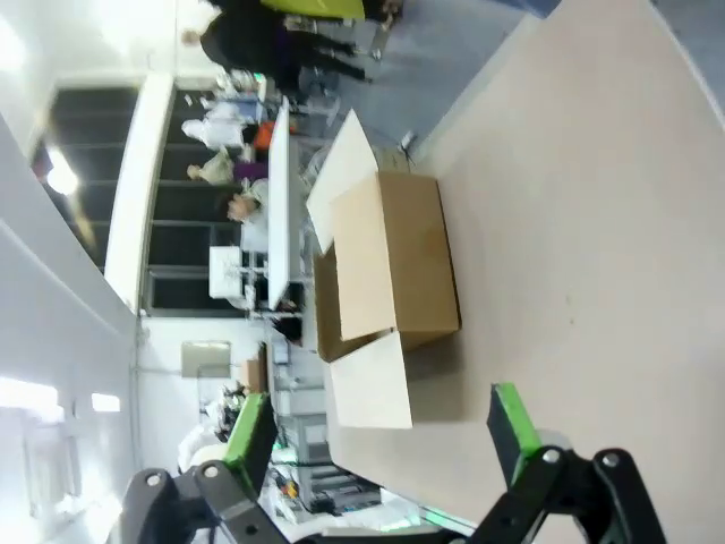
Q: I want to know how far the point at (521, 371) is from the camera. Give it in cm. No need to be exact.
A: 45 centimeters
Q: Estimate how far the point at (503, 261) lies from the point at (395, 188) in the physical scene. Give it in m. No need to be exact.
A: 0.20 meters
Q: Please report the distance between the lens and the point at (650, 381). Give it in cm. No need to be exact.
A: 28 centimeters
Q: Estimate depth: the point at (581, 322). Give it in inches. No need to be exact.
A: 14 inches
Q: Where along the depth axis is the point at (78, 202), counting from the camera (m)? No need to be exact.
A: 4.50 meters
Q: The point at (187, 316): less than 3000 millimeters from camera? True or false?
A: False
